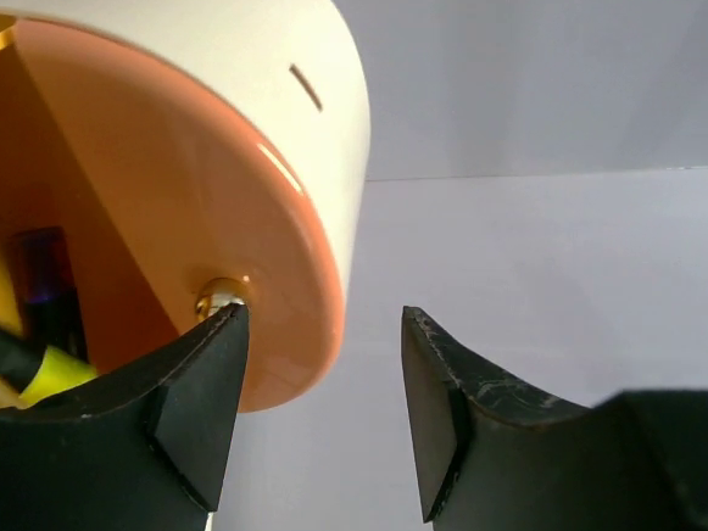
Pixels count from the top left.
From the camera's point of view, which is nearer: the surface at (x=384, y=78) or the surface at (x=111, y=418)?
The surface at (x=111, y=418), by the look of it.

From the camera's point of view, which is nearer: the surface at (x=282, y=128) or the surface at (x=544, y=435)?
The surface at (x=544, y=435), by the look of it.

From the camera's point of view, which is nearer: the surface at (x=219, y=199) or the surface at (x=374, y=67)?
The surface at (x=219, y=199), by the look of it.

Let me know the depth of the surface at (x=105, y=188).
The camera is 166 millimetres from the surface at (x=105, y=188).

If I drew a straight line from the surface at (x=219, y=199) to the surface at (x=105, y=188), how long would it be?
41 millimetres or so.

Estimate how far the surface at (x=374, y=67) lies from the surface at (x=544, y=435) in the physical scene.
About 466 millimetres, straight-line.

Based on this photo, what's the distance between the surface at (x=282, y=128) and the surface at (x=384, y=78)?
About 338 millimetres apart.

